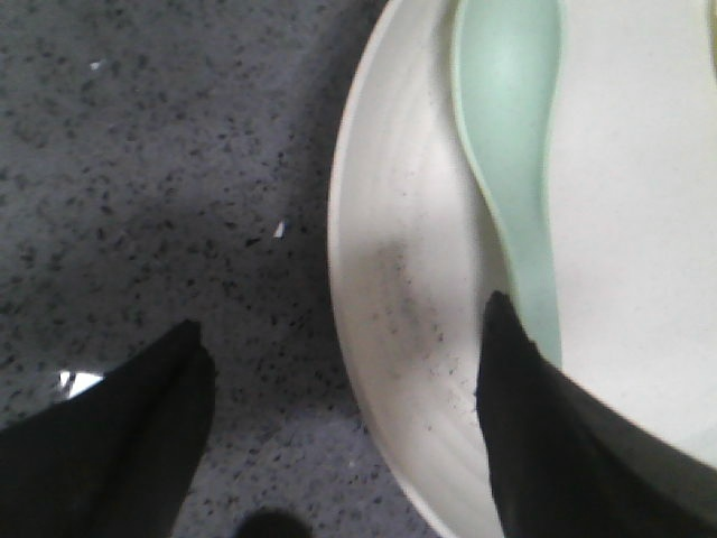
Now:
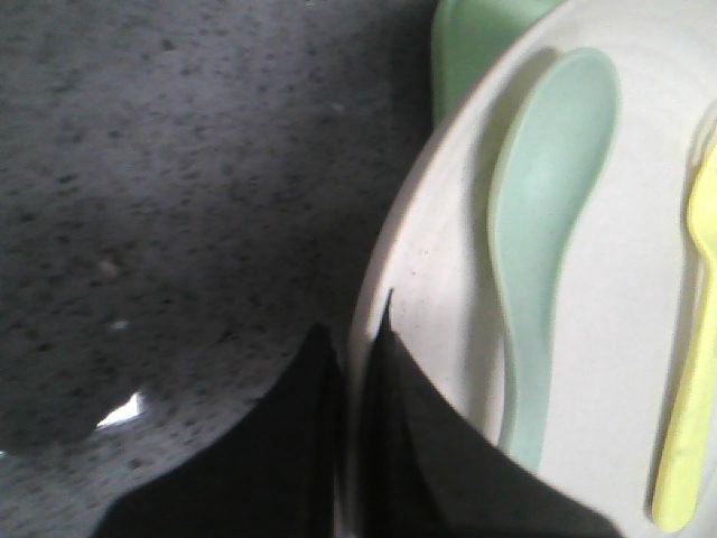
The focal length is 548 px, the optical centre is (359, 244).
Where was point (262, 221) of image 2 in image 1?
out of view
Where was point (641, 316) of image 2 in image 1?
out of view
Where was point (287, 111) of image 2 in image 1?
out of view
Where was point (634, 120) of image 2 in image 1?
out of view
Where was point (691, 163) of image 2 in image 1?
out of view
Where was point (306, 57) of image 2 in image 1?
out of view
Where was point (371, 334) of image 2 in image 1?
moved
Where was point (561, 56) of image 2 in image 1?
out of view
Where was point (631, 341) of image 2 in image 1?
out of view
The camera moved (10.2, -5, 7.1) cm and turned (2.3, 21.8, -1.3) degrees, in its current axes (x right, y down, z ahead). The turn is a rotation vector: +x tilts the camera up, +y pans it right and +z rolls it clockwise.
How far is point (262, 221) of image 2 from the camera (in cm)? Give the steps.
Match in image 1: out of view, so can't triangulate
Depth by eye ~ 18.2 cm
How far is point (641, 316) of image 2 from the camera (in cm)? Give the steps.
Match in image 1: out of view, so can't triangulate
Depth by eye ~ 20.4 cm
